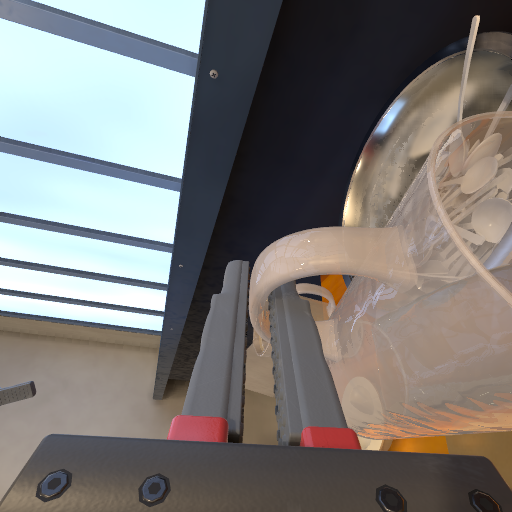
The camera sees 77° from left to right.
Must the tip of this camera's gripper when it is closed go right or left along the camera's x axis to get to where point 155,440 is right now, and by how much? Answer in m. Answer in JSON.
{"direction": "left", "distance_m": 0.019}

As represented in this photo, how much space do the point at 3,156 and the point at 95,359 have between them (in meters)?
1.53

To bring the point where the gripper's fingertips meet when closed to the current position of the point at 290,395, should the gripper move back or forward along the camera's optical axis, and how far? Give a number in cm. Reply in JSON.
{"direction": "back", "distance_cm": 8.5}

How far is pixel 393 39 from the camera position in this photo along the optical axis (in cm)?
36.2

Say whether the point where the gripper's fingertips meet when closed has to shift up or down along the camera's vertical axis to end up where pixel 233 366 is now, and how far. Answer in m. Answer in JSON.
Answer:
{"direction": "down", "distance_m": 0.021}

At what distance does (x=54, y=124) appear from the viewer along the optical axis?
2.335 feet

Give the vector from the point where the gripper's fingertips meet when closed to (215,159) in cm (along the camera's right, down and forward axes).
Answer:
(-4.7, -11.8, 18.9)

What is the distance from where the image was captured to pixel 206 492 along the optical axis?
0.05 m

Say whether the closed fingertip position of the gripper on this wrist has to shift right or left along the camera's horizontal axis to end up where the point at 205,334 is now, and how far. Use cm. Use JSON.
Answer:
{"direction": "left", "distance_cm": 1.8}

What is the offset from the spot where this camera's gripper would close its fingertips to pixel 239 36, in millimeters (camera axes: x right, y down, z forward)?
(-14, -183, 84)

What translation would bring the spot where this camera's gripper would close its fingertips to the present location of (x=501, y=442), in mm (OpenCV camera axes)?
(175, 124, 63)

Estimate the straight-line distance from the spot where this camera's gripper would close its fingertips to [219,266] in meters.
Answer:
0.65

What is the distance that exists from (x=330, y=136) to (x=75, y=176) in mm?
694

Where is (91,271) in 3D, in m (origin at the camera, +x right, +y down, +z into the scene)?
(-0.662, 0.062, 1.290)

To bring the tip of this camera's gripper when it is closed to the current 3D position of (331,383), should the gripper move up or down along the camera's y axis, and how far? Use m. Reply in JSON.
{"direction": "down", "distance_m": 0.024}

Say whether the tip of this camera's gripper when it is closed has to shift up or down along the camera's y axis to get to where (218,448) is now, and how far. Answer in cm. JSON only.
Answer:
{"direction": "down", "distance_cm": 2.3}

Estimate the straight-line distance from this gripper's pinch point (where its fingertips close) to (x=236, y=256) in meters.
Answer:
0.60

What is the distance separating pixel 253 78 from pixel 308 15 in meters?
0.14

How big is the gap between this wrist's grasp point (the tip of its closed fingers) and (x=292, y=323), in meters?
0.06

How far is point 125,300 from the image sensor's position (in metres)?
1.52
